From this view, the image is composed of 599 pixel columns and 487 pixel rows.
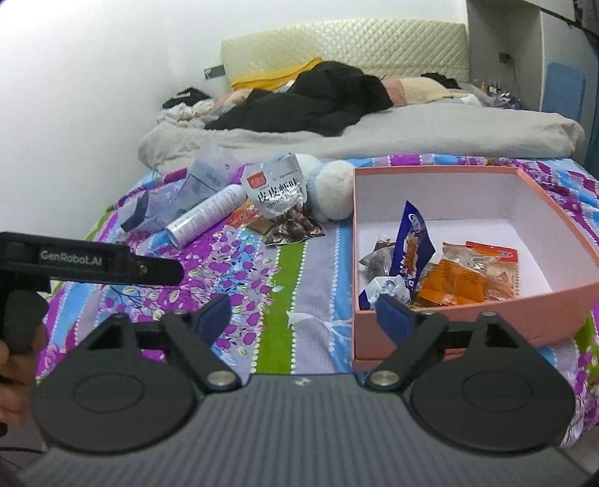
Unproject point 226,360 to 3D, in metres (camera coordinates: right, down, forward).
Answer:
(-0.099, 0.163, 0.316)

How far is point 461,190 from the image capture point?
455mm

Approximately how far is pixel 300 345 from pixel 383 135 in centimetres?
61.4

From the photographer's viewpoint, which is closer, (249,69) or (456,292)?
(456,292)

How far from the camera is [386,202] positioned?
0.496 meters

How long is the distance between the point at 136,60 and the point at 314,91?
4.534 feet

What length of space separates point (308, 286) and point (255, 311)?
89 mm

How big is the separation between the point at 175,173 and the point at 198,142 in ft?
0.483

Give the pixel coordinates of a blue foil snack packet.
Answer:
(411, 244)

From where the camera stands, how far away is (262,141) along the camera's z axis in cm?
79.7

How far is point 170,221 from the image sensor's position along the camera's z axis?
1.912 ft

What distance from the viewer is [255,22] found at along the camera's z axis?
1.583m

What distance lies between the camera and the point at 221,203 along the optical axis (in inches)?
23.66

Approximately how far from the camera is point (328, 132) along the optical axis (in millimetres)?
811

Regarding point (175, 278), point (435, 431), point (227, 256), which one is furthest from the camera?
point (227, 256)

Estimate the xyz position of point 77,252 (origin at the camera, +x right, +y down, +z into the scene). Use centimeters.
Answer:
(-12.5, 1.2, 11.5)

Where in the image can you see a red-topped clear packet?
(493, 258)

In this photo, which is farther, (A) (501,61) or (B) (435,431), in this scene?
(A) (501,61)

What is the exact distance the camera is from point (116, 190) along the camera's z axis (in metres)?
1.320
